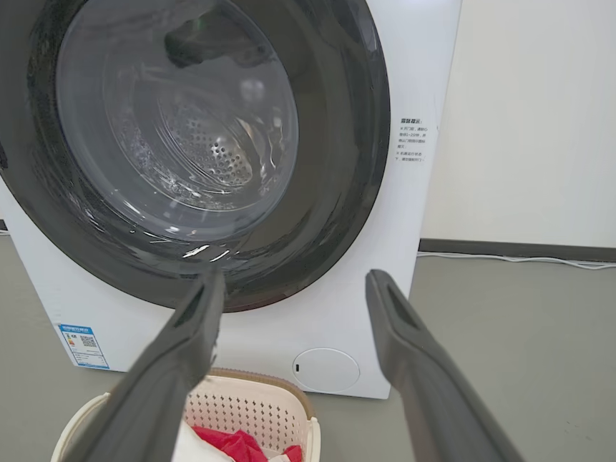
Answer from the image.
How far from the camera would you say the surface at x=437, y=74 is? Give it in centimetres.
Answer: The camera is 34.0 centimetres from the surface at x=437, y=74.
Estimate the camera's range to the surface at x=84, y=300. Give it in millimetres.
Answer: Its depth is about 534 millimetres.
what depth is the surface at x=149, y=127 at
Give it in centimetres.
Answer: 43.8 centimetres, roughly.
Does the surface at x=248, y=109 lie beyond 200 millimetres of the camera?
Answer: Yes
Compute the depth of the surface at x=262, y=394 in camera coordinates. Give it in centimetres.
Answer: The camera is 49.0 centimetres from the surface at x=262, y=394.
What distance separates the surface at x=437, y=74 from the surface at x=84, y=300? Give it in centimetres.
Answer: approx 58.2 centimetres
